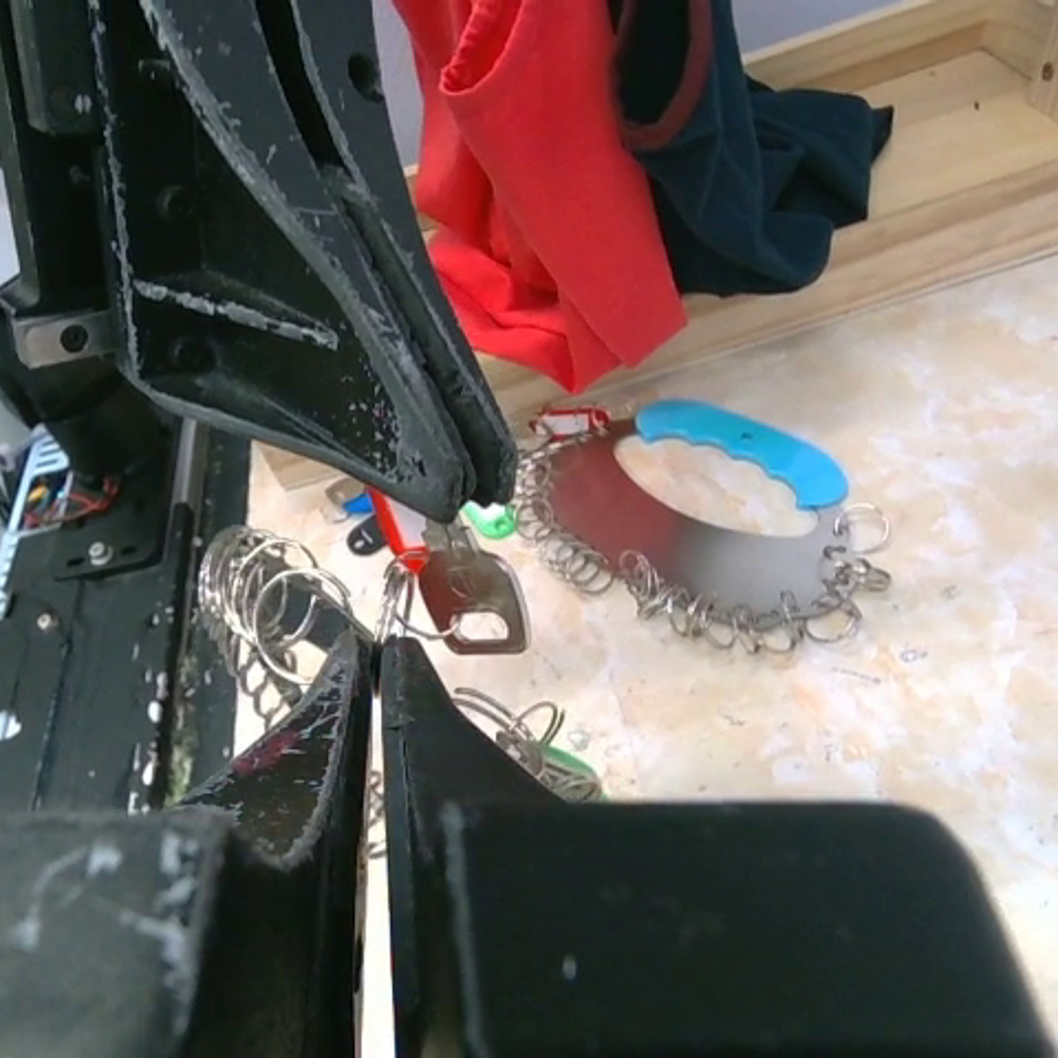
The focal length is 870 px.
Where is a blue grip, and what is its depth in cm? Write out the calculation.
Position in the image: (792, 461)
Edges: (649, 408), (848, 493)
Size in pixels = √((848 - 649)² + (493 - 408)²) = 216 px
Actual size ≈ 11.4 cm
Depth = focal length × actual size / size in pixels = 870 × 11.4 / 216 = 45.9 cm
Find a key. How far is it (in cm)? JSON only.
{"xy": [463, 583], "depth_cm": 16.1}
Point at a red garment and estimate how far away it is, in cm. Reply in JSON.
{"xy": [547, 247], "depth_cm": 39.3}
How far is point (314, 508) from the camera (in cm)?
51.2
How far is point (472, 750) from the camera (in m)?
0.09
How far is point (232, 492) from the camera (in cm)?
54.8
